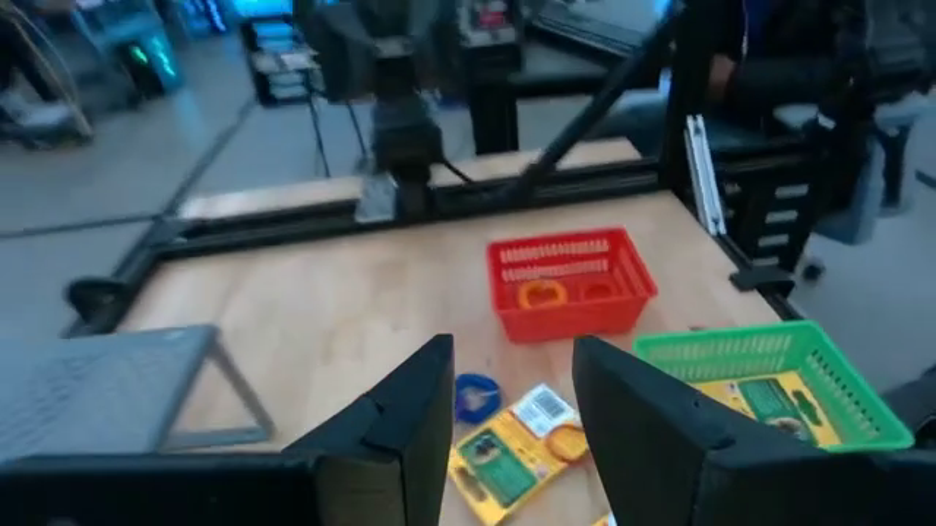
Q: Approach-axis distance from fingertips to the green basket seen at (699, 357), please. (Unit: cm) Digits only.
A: 24.9
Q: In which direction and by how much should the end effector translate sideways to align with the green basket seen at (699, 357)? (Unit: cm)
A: 17.9 right
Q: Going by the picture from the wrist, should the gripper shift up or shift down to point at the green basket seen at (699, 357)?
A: down
